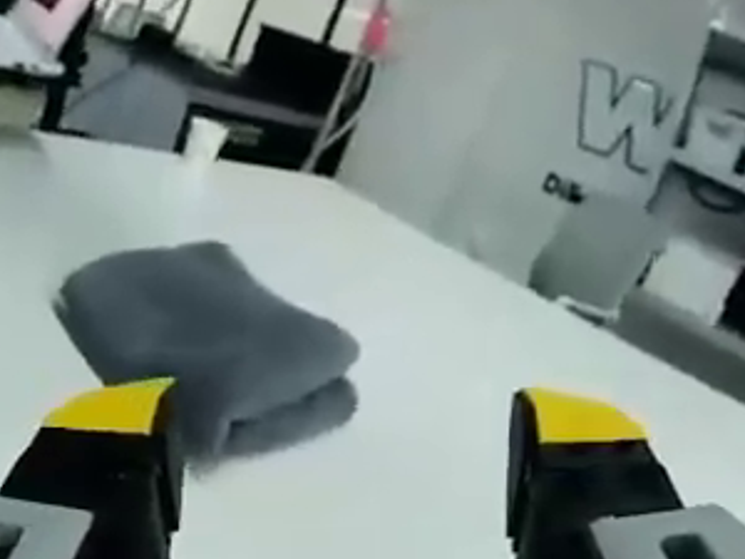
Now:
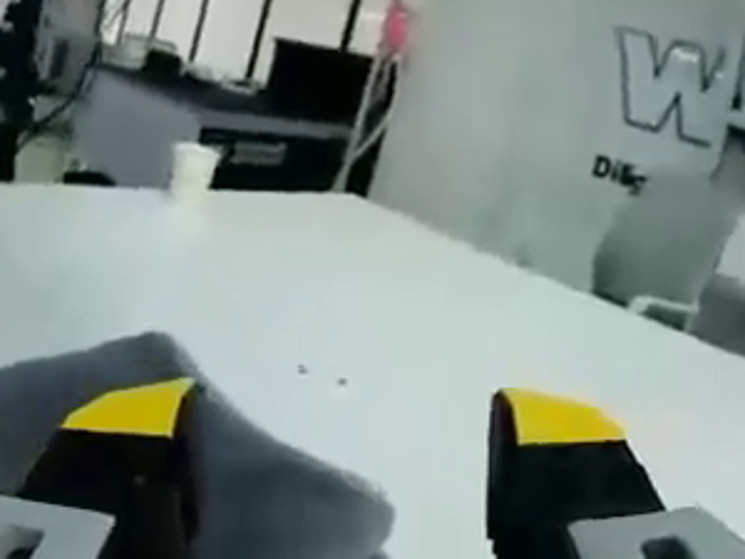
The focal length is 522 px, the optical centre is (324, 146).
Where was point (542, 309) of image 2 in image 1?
[471, 283]
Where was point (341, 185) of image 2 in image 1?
[309, 170]
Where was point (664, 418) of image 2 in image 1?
[553, 368]
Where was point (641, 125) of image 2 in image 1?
[593, 150]
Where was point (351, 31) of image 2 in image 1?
[334, 26]
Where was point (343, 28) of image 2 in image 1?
[327, 23]
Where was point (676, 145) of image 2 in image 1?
[623, 171]
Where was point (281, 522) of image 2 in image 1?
[299, 343]
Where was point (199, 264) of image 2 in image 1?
[214, 212]
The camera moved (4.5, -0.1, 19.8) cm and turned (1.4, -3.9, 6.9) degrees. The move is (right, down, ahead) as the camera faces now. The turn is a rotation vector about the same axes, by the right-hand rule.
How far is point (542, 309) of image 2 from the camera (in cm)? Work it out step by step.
Same point in image 1: (471, 283)
Lens distortion: too large to triangulate
Depth by eye ~ 68.2 cm
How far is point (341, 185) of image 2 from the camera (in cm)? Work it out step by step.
Same point in image 1: (309, 170)
Lens distortion: small
Without the rotation = (309, 170) rotated by (-1.4, 3.9, -6.9) degrees = (348, 182)
Parallax in x = 348 - 341 = 7 px, too small to triangulate
Depth by eye ~ 309.5 cm
